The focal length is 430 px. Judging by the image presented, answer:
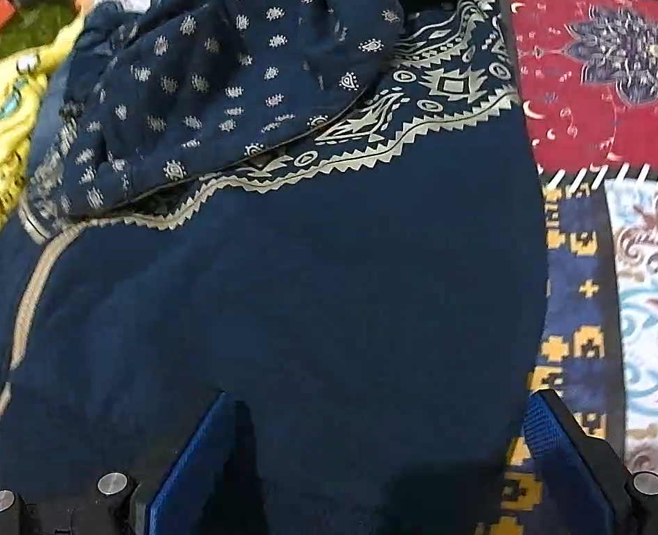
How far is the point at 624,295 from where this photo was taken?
114mm

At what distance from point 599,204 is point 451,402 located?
0.100 meters

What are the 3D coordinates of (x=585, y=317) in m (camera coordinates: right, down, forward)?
(0.080, 0.015, 0.116)

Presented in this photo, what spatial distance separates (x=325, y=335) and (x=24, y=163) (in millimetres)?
502

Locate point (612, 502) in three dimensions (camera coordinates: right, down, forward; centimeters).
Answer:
(5.0, 4.3, 5.6)

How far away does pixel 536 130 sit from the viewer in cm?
17.3

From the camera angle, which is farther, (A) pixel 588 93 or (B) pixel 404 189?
(A) pixel 588 93

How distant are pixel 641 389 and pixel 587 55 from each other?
7.39 inches

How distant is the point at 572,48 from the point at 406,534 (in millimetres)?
249

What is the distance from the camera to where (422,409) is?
0.335ft

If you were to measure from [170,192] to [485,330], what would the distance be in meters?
0.154

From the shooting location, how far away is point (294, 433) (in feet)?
0.347

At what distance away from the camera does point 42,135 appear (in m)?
0.406

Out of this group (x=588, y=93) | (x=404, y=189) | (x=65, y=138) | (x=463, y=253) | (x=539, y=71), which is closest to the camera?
(x=463, y=253)

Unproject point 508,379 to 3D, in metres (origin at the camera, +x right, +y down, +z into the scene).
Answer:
(0.047, 0.029, 0.103)

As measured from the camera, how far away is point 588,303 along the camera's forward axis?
0.388ft

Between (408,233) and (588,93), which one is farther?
(588,93)

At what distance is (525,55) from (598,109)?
0.064m

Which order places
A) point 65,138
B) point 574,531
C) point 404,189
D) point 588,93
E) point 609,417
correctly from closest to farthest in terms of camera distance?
point 574,531 < point 609,417 < point 404,189 < point 588,93 < point 65,138

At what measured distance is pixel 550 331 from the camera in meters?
0.118

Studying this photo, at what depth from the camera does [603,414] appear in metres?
0.096

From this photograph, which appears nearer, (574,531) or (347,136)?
(574,531)

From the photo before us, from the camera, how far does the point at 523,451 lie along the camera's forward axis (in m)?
0.097
